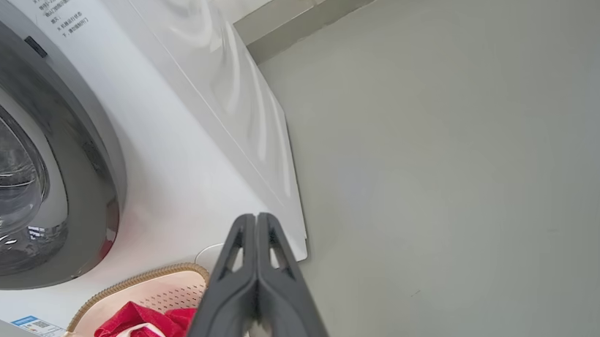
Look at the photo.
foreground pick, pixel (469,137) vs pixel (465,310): pixel (465,310)
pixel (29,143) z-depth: 34 centimetres
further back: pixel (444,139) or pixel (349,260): pixel (444,139)
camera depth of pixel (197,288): 54 centimetres
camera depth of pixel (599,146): 55 centimetres
